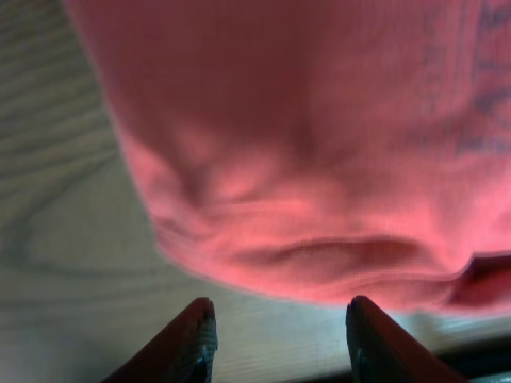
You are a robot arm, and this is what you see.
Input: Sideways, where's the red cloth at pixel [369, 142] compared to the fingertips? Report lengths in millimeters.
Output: Looks like 38 mm right.
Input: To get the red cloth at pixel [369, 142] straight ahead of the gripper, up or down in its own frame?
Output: It's up in the gripper's frame.
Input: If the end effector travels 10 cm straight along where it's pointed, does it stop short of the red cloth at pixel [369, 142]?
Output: no
